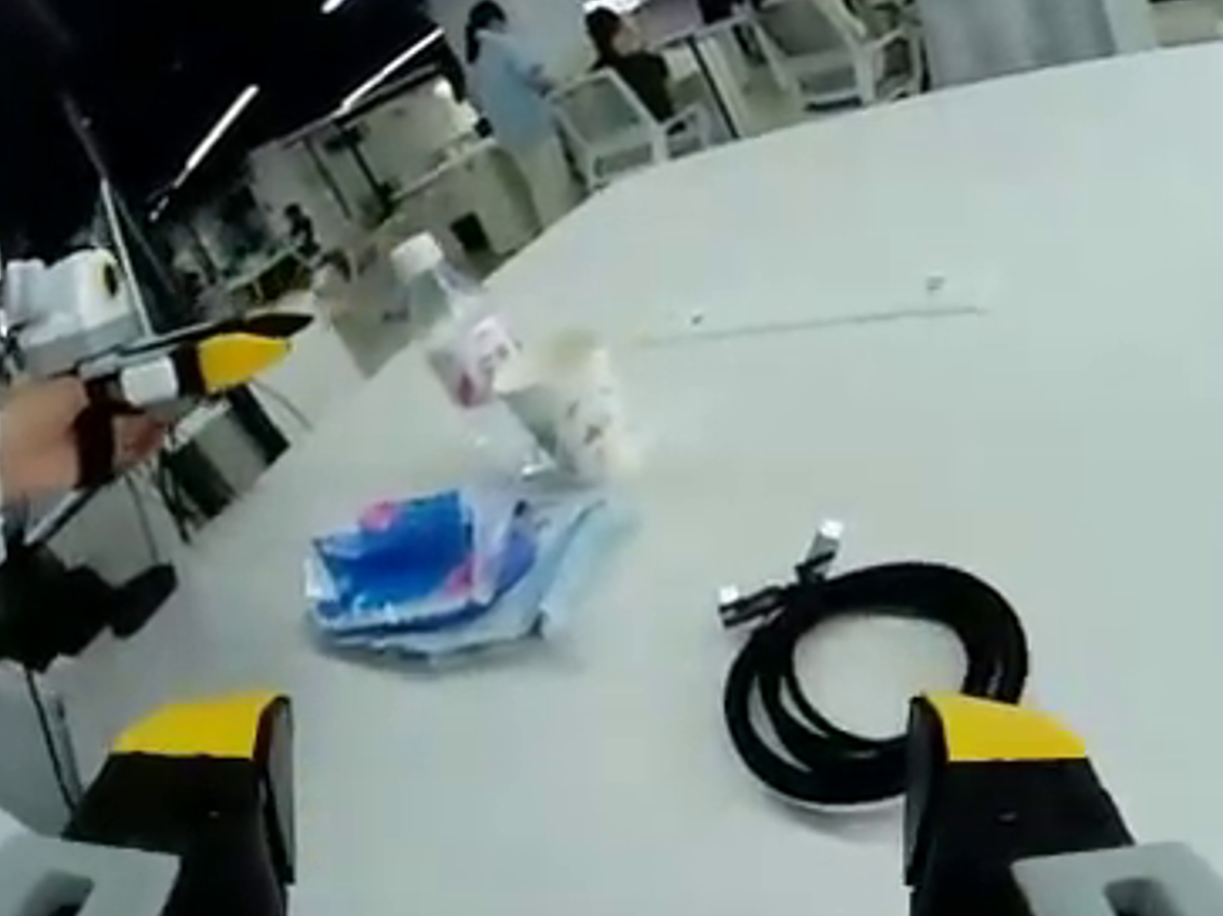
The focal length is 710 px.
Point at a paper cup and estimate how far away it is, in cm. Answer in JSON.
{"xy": [557, 388], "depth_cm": 40.5}
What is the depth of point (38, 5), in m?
0.448
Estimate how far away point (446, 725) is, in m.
0.313
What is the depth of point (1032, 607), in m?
0.216
